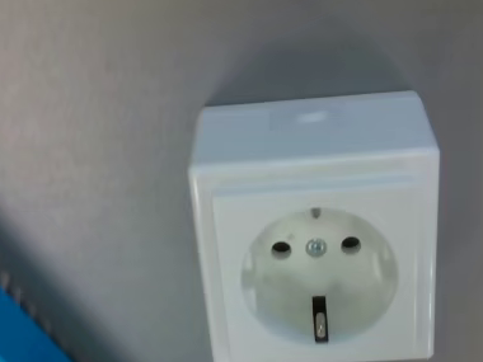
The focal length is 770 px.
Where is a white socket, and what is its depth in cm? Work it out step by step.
Location: (313, 191)
Edge pixels: (198, 241), (435, 223)
Apparent span = √((435 - 198)² + (241 - 223)²) = 238 px
Physical span ≈ 5.9 cm
Distance from the camera = focal length · physical span / apparent span = 770 · 5.9 / 238 = 19.1 cm
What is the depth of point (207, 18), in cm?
21.5
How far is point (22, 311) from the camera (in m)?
0.253
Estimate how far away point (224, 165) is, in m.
0.187
